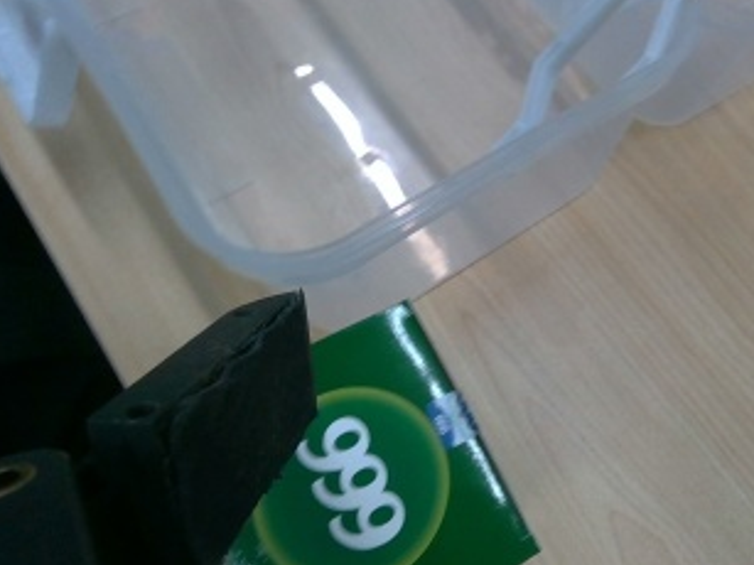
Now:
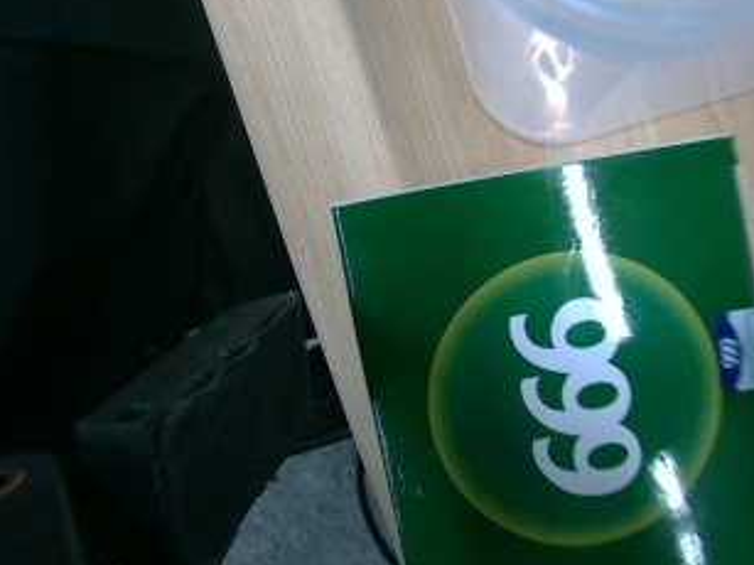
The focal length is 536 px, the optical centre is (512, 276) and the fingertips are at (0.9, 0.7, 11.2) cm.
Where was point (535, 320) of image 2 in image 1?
[312, 441]
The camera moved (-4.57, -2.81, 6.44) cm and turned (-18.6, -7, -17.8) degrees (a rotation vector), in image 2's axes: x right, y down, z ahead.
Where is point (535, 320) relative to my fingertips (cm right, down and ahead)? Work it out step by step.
Same point in image 1: (312, 441)
Lens distortion: small
With the camera's turn undone = (312, 441) rotated by (18.6, 7, 17.8) degrees = (376, 208)
Parallax in x = 376 − 535 = -159 px
Pixels from centre = 376 − 512 = -136 px
Depth = (focal length × move right − pixels from centre × move ahead) ÷ parallax = (536 × (-4.57) − (-136) × 6.44) ÷ (-159) = (-2449.52 − (-875.84)) ÷ (-159) = -1573.68 ÷ (-159) = 9.9 cm
Right of the camera = (x − centre x) × depth ÷ focal length = (535 − 512) × 9.9 ÷ 536 = 0.4 cm
Down from the camera = (y − centre y) × depth ÷ focal length = (320 − 276) × 9.9 ÷ 536 = 0.8 cm
Offset = (right, down, depth) − fingertips = (0.4, 0.8, 9.9) − (0.9, 0.7, 11.2) = (-0.5, 0.1, -1.3) cm
Between the fingers? yes
